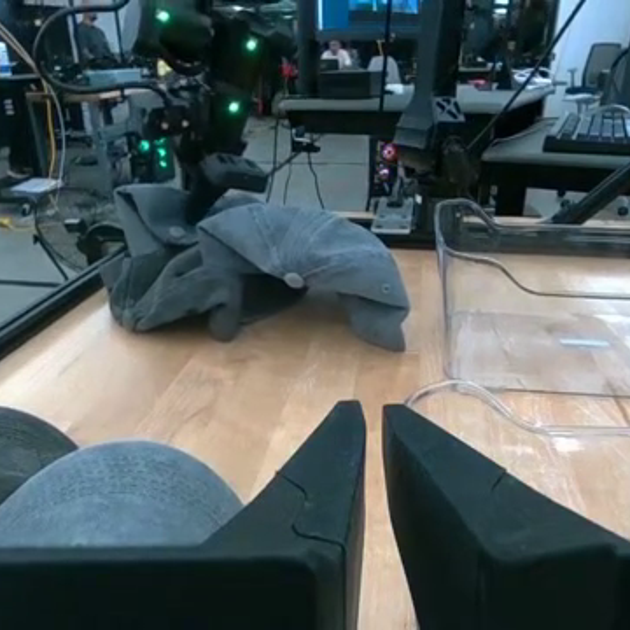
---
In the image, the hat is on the left.
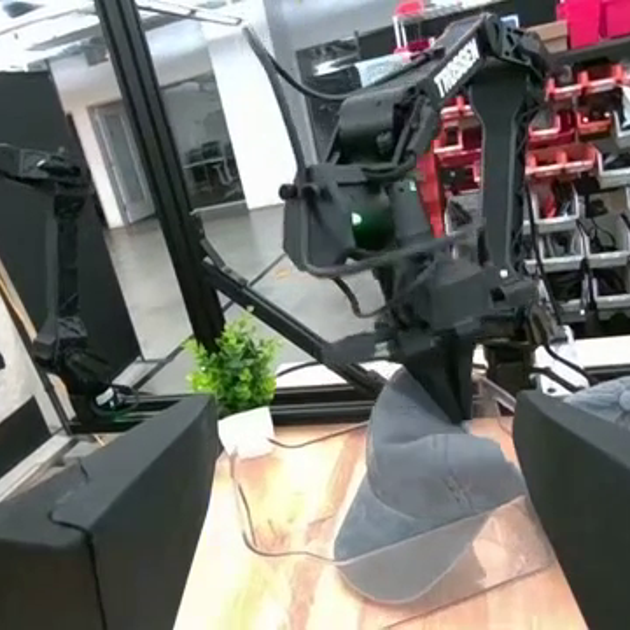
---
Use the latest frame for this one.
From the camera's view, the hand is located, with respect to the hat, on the left.
